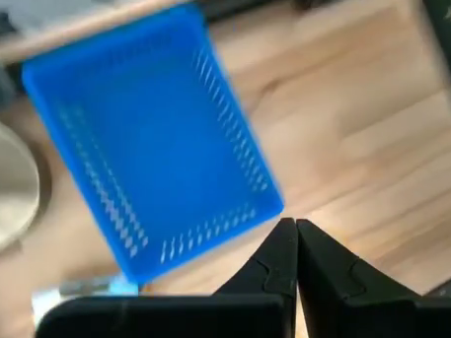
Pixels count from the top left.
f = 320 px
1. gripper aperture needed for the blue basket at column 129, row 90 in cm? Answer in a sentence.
It's about 11.3 cm across.
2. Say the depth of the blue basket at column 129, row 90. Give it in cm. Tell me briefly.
Close to 25.3 cm.
